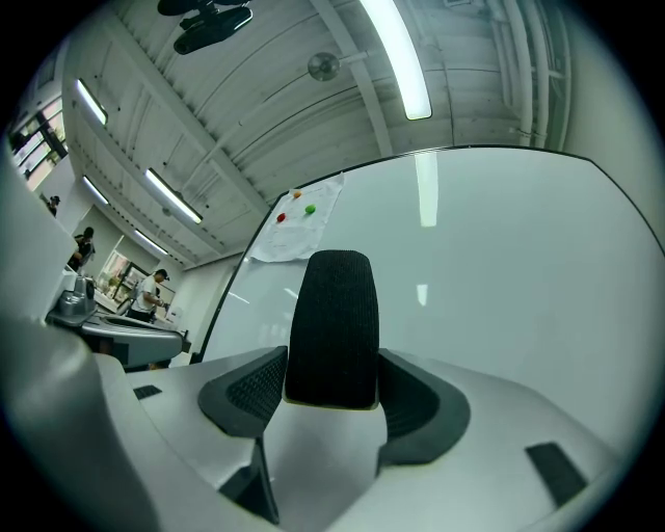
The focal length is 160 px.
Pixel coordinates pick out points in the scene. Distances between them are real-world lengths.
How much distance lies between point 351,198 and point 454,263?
0.246 meters

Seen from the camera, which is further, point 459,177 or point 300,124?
point 300,124

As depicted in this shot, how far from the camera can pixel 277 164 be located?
156.9cm

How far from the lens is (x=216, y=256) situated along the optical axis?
3.447 metres

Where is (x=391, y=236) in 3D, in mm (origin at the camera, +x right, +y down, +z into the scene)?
(88, -49, 225)

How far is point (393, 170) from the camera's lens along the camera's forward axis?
0.330m

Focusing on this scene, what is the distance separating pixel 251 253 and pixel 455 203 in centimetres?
45.7

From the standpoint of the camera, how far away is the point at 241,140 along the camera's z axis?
1.317 meters

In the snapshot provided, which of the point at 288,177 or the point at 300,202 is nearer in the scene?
the point at 300,202

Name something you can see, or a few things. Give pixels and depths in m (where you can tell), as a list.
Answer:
- whiteboard (499,240)
- eraser (333,327): 0.096 m

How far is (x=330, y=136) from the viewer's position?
1260 mm

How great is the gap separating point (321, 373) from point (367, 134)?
5.790ft

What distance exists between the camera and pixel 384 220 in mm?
248

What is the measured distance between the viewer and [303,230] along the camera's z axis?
0.332 metres

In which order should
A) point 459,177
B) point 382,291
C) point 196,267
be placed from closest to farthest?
point 382,291 < point 459,177 < point 196,267

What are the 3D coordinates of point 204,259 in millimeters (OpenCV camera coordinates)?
(-3665, -279, 3727)

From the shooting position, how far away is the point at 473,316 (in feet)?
0.409

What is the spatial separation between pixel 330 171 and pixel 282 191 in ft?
2.356
